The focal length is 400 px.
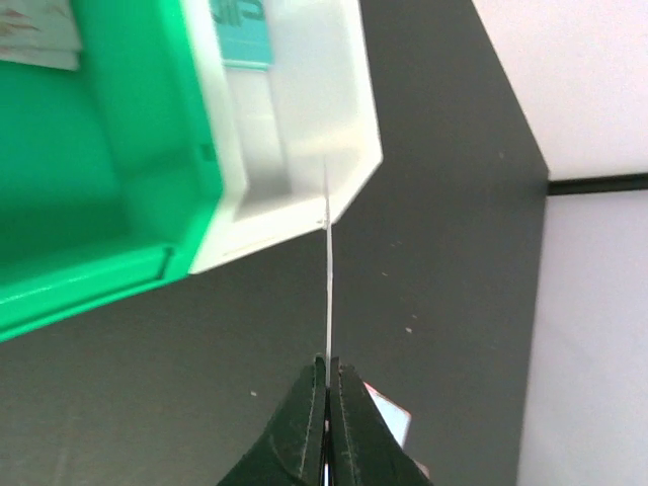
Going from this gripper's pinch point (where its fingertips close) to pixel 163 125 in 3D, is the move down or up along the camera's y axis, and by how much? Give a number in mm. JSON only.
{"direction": "up", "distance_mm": 83}

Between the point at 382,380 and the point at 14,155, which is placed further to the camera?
the point at 382,380

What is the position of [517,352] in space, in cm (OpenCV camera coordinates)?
(34.9, 19.3, 71.4)

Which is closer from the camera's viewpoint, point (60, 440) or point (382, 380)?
point (60, 440)

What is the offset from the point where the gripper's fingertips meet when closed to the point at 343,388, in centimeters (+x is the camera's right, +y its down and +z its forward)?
(0.3, -0.5, -1.8)

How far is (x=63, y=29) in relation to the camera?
178 millimetres

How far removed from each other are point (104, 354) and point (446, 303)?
395 mm

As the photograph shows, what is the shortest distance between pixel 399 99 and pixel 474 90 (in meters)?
0.219

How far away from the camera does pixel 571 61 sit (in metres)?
0.642

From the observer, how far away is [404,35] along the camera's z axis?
423mm

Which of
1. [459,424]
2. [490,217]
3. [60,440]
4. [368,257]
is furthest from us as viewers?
[490,217]

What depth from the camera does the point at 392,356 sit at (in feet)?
1.327

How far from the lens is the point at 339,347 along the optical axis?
342 millimetres

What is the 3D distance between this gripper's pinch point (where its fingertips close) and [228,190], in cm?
9.8

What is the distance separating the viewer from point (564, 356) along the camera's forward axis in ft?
2.688

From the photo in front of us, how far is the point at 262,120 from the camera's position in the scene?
273 mm

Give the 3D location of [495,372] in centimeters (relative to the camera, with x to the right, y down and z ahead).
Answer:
(27.2, 20.1, 63.0)

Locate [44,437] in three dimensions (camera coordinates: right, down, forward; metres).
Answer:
(-0.131, 0.090, 0.183)

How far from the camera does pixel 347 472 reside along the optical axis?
0.184 ft

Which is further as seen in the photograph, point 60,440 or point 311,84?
point 311,84

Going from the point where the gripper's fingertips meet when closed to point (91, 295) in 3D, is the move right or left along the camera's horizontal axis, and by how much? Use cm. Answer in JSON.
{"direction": "left", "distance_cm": 9.9}

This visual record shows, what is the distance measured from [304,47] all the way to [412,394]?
359 mm

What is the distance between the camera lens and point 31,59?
171 mm

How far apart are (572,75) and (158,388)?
773 mm

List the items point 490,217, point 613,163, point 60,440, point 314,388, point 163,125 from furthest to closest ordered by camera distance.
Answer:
1. point 613,163
2. point 490,217
3. point 60,440
4. point 163,125
5. point 314,388

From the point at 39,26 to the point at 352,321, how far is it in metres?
0.287
